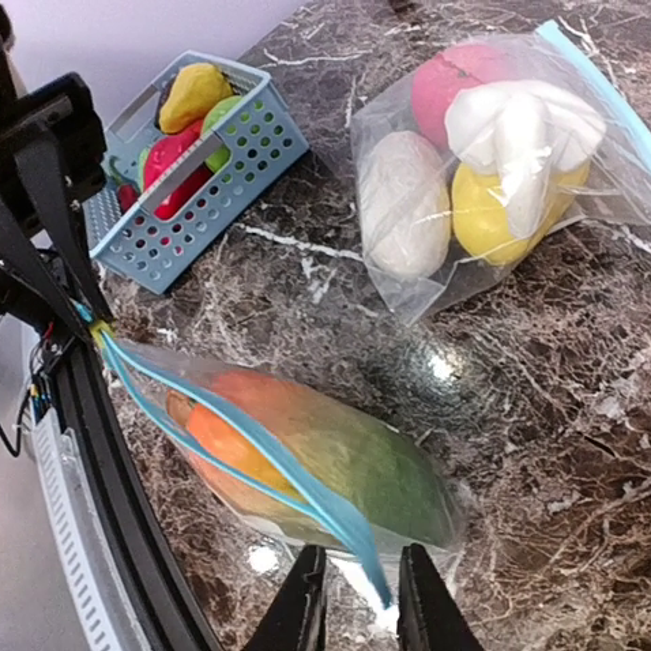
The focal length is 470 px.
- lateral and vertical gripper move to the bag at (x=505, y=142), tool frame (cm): 6.0 to the right, 8.0 up
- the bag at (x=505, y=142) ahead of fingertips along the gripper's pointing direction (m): 0.135
